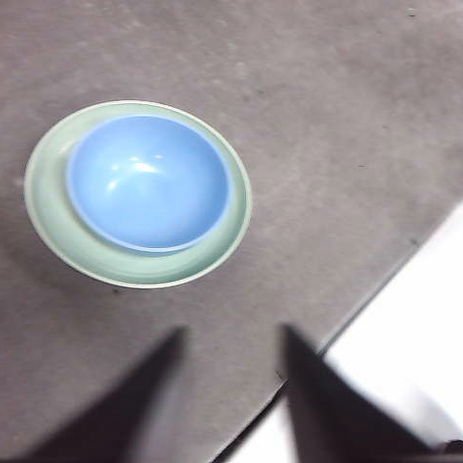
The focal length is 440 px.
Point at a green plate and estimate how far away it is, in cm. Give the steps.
Location: (48, 207)
Edge pixels: (26, 166), (249, 222)
Apparent size = √((249 - 26)² + (222 - 166)²) = 230 px
Real size ≈ 20.2 cm
Depth = focal length · real size / apparent size = 440 · 20.2 / 230 = 38.6 cm
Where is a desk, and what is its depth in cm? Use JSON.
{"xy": [352, 146], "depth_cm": 52.2}
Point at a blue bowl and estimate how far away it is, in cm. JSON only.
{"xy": [148, 180], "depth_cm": 42.5}
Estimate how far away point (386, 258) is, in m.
0.460
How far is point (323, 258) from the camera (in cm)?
44.2
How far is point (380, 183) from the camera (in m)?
0.506
